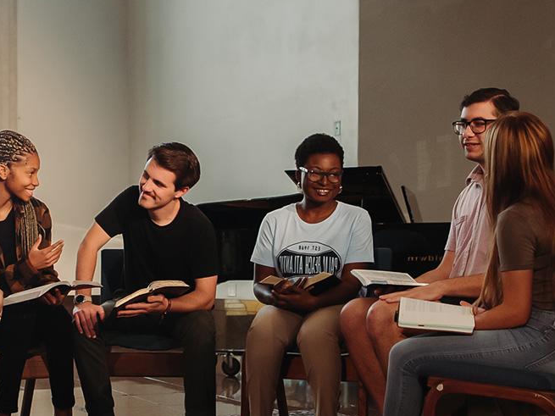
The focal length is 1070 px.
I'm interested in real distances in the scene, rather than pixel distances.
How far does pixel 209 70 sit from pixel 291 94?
122 centimetres

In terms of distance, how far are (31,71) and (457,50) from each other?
3.82 m

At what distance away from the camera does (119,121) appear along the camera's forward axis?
9489mm

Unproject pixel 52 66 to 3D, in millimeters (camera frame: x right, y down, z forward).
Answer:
(-1948, -1225, 9160)

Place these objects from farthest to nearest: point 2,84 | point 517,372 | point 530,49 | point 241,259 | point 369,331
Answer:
point 2,84 → point 530,49 → point 241,259 → point 369,331 → point 517,372

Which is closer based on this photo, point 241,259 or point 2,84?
point 241,259

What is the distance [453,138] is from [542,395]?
4.52 meters

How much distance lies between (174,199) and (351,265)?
666 mm

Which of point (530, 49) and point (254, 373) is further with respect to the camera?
point (530, 49)

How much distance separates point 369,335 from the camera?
11.2ft

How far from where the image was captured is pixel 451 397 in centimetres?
304

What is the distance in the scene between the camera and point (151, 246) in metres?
3.80

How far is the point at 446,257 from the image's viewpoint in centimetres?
362

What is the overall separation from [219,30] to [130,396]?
3.62m

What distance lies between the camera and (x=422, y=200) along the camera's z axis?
6973 millimetres

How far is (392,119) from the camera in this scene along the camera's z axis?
269 inches

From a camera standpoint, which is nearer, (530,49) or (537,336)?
(537,336)

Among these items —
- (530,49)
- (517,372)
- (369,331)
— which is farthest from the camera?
(530,49)

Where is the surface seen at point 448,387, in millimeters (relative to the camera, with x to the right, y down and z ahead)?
(438, 461, 2806)

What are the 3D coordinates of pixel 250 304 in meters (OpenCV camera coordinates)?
(-0.19, 0.68, 7.59)

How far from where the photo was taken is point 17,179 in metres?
3.54

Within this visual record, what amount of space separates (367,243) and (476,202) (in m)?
0.46

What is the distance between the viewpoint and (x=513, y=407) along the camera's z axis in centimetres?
371
